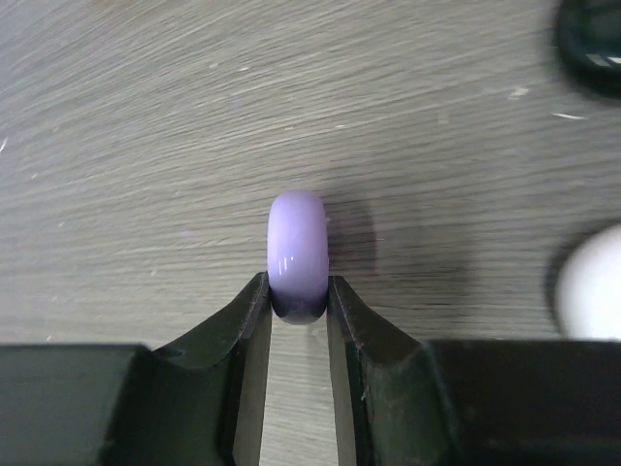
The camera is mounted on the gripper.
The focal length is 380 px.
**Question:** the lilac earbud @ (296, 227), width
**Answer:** 0.019 metres

